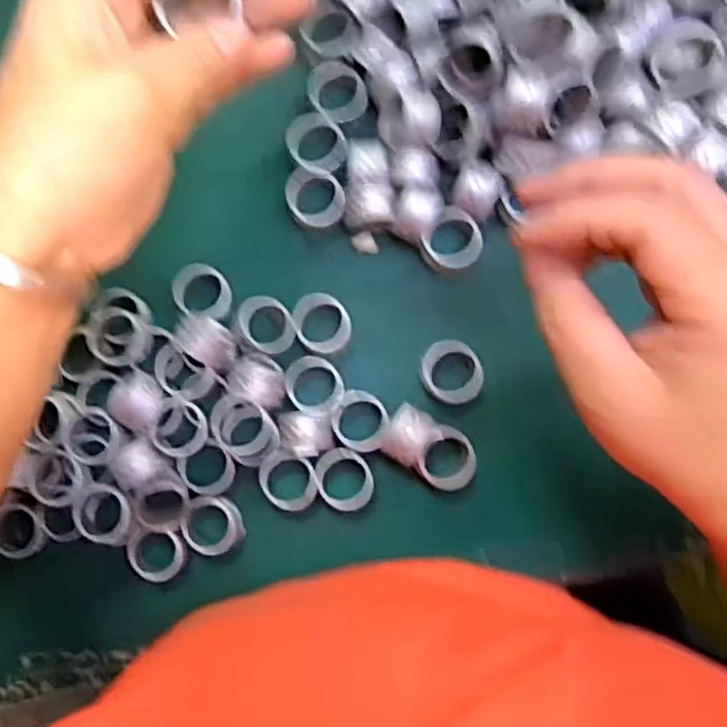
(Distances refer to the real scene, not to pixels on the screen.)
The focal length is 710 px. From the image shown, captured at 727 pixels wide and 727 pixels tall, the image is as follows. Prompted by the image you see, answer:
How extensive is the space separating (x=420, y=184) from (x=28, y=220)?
21.4cm

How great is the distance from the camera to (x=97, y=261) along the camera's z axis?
225 mm

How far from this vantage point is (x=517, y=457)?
37.8 centimetres

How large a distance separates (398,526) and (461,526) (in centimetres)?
3.1

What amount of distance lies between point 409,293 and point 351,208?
56 millimetres

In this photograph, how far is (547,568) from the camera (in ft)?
1.229

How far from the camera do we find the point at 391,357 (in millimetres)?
382

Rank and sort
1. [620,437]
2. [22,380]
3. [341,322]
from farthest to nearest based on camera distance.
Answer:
[341,322] → [620,437] → [22,380]

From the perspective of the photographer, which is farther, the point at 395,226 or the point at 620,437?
the point at 395,226

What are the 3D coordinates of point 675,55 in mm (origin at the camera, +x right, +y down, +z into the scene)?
(143, -148, 374)

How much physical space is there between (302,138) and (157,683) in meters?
0.265

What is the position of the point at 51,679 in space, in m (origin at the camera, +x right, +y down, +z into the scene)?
(-0.170, 0.171, 0.363)

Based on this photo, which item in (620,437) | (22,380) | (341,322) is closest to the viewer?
(22,380)

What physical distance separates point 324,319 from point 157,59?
0.178 metres

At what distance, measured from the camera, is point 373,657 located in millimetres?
272

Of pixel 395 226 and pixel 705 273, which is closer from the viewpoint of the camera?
pixel 705 273

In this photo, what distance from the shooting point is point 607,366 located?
0.251 m

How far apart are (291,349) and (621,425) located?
17.1 cm

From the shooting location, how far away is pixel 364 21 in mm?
369

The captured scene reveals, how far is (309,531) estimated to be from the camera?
37.0 centimetres

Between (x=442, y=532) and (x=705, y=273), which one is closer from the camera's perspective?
(x=705, y=273)

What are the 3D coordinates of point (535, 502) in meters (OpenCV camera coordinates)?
(0.080, 0.069, 0.377)

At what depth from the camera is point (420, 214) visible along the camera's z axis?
1.188 ft
